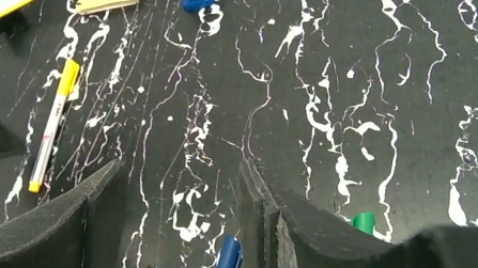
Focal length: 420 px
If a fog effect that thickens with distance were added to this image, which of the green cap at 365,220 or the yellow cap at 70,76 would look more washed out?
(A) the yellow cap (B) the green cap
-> A
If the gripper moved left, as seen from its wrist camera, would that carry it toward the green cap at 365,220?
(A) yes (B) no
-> B
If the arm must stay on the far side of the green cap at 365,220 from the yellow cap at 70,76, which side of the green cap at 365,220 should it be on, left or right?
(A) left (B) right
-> B
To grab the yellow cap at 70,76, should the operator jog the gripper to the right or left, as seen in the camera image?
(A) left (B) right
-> A
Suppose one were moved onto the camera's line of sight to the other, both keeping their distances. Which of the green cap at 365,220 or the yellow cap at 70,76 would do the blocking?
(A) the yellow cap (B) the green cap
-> B
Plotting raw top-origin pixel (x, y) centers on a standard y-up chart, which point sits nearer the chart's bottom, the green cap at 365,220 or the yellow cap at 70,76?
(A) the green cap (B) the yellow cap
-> B
